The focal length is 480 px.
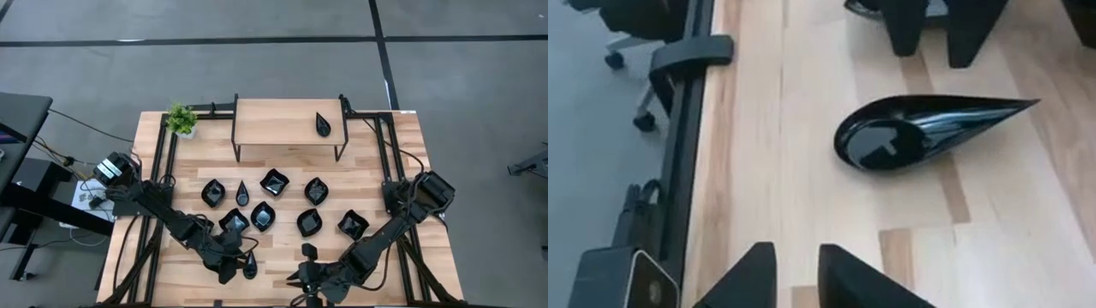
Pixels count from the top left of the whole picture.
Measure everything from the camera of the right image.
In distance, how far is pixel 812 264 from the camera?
238mm

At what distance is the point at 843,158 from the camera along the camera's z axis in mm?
266

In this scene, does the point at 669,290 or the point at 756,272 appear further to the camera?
the point at 669,290

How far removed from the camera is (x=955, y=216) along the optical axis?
24.5cm

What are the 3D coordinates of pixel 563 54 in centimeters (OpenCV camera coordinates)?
(-111.4, -43.6, 193.5)

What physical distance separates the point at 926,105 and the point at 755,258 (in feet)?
0.63

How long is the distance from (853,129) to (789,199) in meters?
0.05

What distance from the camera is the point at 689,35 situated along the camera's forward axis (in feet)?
1.21

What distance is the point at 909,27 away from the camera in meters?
0.23

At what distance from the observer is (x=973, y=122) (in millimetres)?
255

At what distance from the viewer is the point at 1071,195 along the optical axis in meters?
0.24

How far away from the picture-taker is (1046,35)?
0.31 m

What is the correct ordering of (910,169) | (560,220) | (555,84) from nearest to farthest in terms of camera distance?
(910,169), (560,220), (555,84)

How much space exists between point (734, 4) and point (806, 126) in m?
0.15

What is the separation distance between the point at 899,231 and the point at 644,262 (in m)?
0.12

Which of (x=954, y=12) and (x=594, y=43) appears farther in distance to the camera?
(x=594, y=43)

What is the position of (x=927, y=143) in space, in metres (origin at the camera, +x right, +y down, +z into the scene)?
(0.053, -0.005, 0.259)
